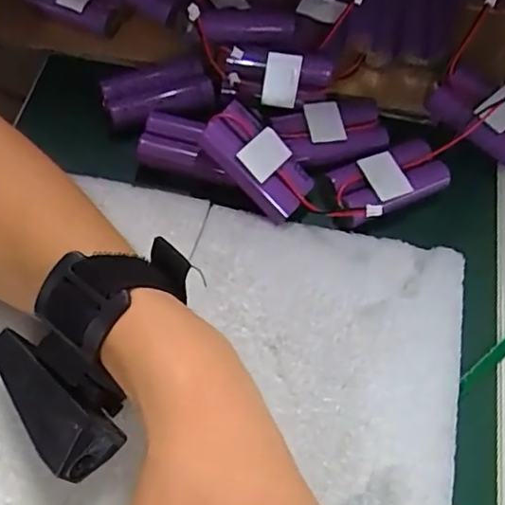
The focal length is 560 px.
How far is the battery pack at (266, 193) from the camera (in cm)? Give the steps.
Edges: (211, 117), (298, 206)
True size ≈ 6.9 cm
Size in pixels = √((298 − 211)² + (206 − 117)²) = 124 px
Distance = focal length × true size ÷ size in pixels = 560 × 6.9 ÷ 124 = 31.2 cm
